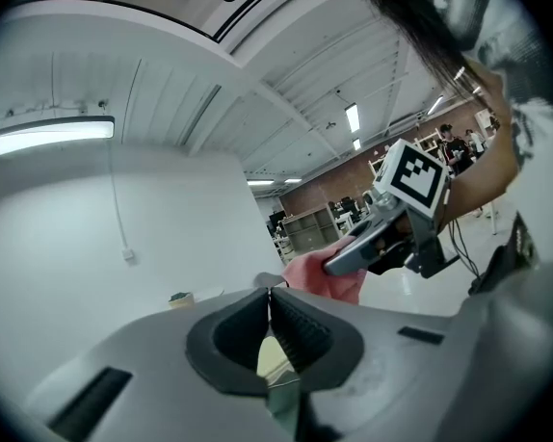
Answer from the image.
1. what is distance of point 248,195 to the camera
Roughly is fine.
About 2.47 m.
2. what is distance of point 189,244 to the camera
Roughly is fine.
About 1.44 m.
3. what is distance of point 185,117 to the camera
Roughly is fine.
About 1.34 m.
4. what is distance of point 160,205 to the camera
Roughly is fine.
About 1.31 m.
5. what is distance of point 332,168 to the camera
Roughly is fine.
About 4.56 m.
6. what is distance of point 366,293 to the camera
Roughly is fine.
About 1.71 m.
